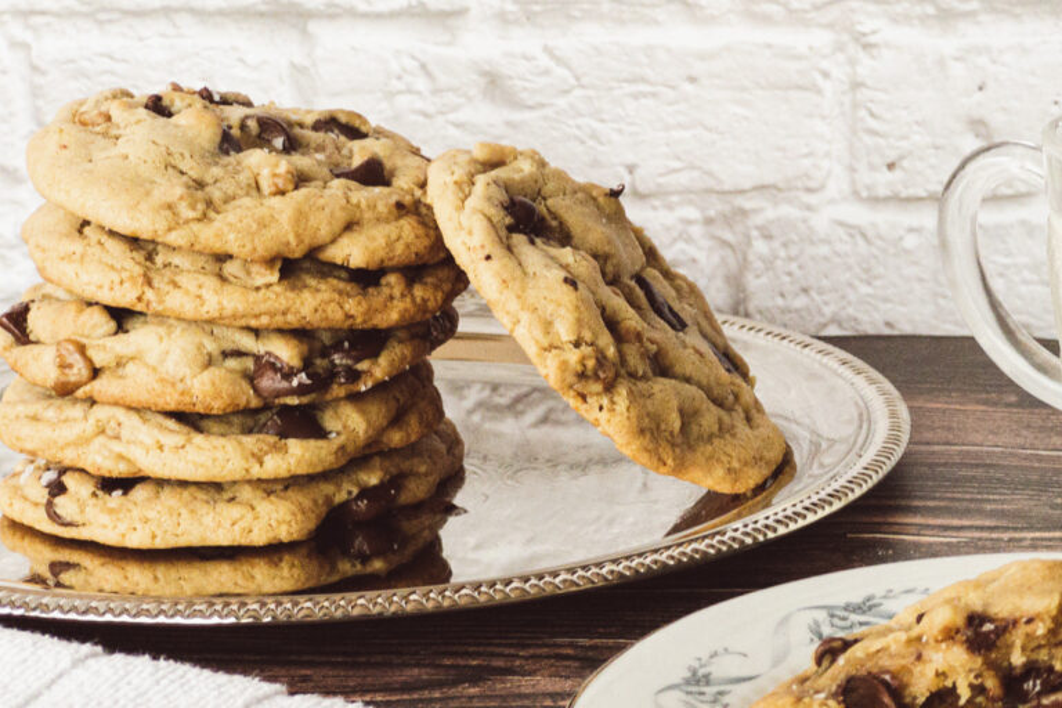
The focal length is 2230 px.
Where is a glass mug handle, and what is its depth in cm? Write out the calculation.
Location: (974, 280)
Endpoints: (971, 155), (1025, 390)
Apparent size = √((1025 - 971)² + (390 - 155)²) = 241 px
Physical size ≈ 5.3 cm
Distance = focal length × physical size / apparent size = 2230 × 5.3 / 241 = 49.0 cm
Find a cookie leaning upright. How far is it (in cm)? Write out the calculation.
Location: (604, 314)
Endpoints: (448, 154), (759, 481)
Apparent size = √((759 - 448)² + (481 - 154)²) = 451 px
Physical size ≈ 9.1 cm
Distance = focal length × physical size / apparent size = 2230 × 9.1 / 451 = 45.0 cm
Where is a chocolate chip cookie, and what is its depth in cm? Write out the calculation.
Location: (226, 502)
Endpoints: (6, 515), (459, 468)
Apparent size = √((459 - 6)² + (515 - 468)²) = 455 px
Physical size ≈ 8.9 cm
Distance = focal length × physical size / apparent size = 2230 × 8.9 / 455 = 43.6 cm
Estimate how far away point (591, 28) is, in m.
0.61
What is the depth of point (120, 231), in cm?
42.4
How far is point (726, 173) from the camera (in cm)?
62.3
